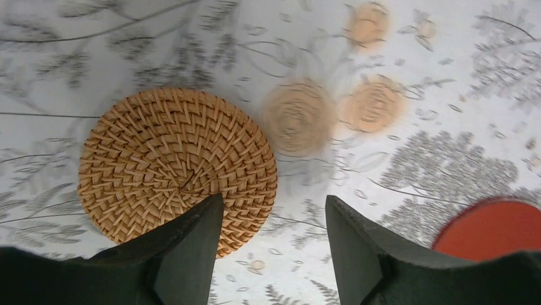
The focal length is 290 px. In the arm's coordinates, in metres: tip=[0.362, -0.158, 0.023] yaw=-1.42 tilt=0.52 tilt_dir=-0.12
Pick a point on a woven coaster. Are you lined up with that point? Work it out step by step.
Woven coaster: pixel (178, 148)
Where the gripper would land: (271, 194)
Error right in the picture ≈ -0.045 m
Error up in the picture ≈ 0.029 m
Picture right, in the arm's axes = (cos(yaw), sin(yaw)) = (cos(-1.42), sin(-1.42)) = (0.150, -0.989)
Picture up, in the arm's axes = (-sin(yaw), cos(yaw)) = (0.989, 0.150)
Move = error right × picture right + error up × picture up = -0.045 × (0.150, -0.989) + 0.029 × (0.989, 0.150) = (0.022, 0.049) m
New position = tip + move = (0.362, -0.158) + (0.022, 0.049) = (0.384, -0.109) m
Distance to move = √(0.022² + 0.049²) = 0.054 m
Lined up (within 0.02 m)? 0.054 ≥ 0.02, so no
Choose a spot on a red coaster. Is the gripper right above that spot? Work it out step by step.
Red coaster: pixel (501, 227)
Where the gripper would land: (271, 194)
Error right in the picture ≈ 0.157 m
Error up in the picture ≈ -0.038 m
Picture right, in the arm's axes = (cos(yaw), sin(yaw)) = (cos(-1.42), sin(-1.42)) = (0.150, -0.989)
Picture up, in the arm's axes = (-sin(yaw), cos(yaw)) = (0.989, 0.150)
Move = error right × picture right + error up × picture up = 0.157 × (0.150, -0.989) + (-0.038) × (0.989, 0.150) = (-0.014, -0.161) m
New position = tip + move = (0.362, -0.158) + (-0.014, -0.161) = (0.348, -0.319) m
Distance to move = √((-0.014)² + (-0.161)²) = 0.162 m
Lined up (within 0.02 m)? 0.162 ≥ 0.02, so no
